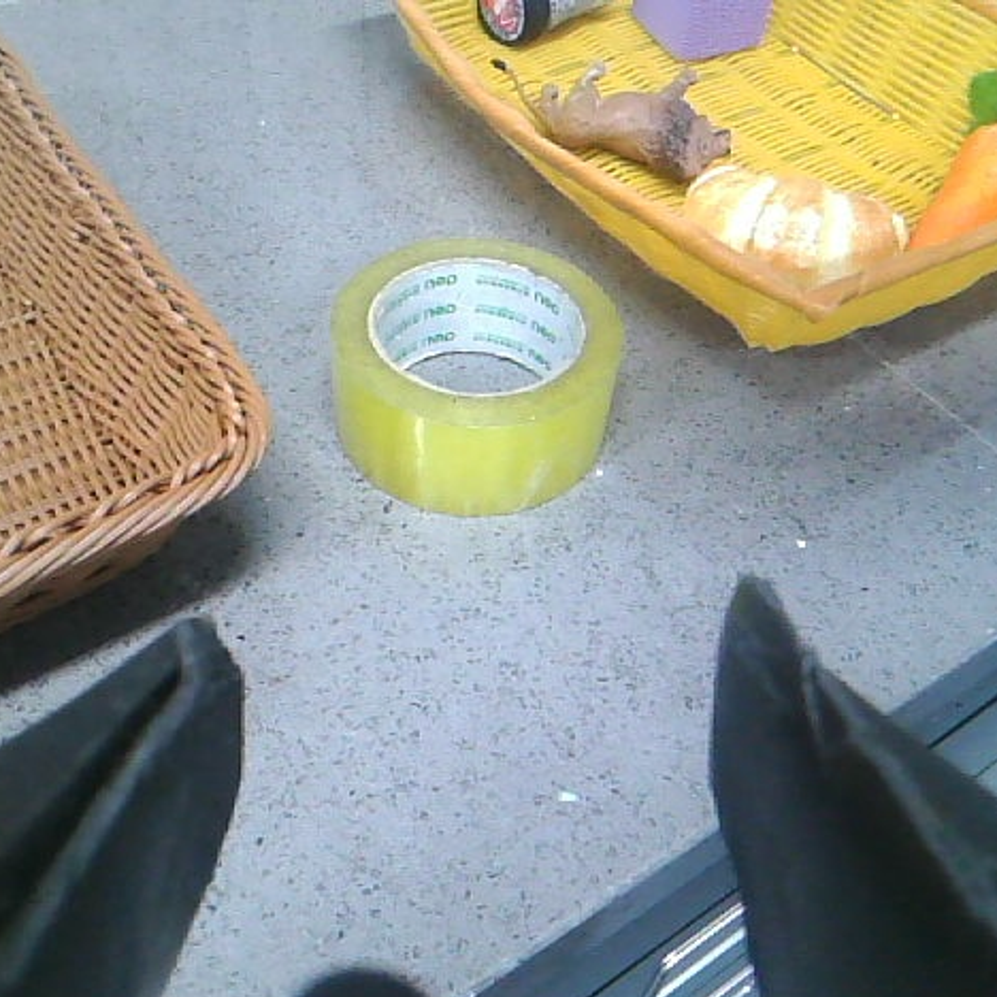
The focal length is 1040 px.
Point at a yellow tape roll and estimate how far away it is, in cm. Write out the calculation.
Location: (450, 452)
Endpoints: (335, 377), (614, 377)
Size in pixels = 614 − 335 = 279 px
True size ≈ 10.1 cm
Distance from the camera = focal length × true size ÷ size in pixels = 1040 × 10.1 ÷ 279 = 37.6 cm
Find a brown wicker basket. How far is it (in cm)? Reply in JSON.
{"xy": [35, 399], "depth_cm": 39.6}
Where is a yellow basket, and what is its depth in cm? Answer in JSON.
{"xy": [848, 96], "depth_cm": 61.7}
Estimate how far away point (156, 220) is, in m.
0.506
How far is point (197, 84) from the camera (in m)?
0.597
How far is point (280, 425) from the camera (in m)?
0.418
